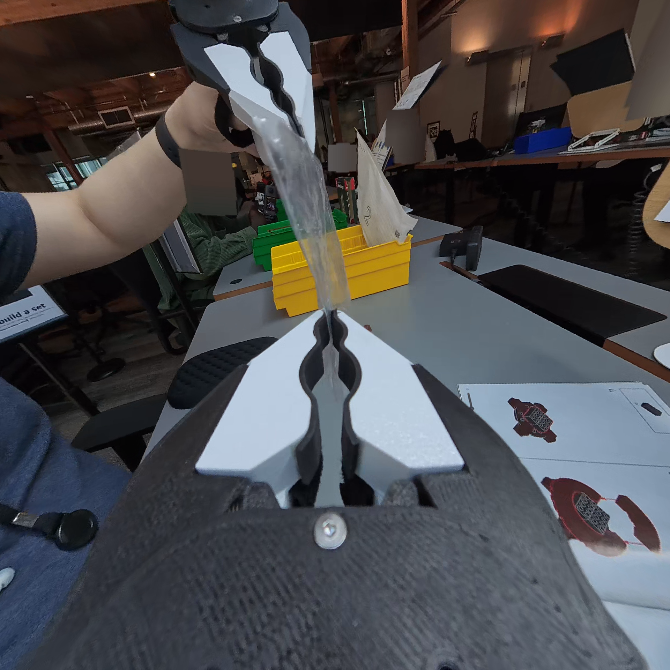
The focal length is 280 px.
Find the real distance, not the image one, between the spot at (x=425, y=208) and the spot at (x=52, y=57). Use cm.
535.1cm
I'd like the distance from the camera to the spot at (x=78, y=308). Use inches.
89.1in
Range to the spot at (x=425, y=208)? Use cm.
428.3cm
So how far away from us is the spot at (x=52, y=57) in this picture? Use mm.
3642mm
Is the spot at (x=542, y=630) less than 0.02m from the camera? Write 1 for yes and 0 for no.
0
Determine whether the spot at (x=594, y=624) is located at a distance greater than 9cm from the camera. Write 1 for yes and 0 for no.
0
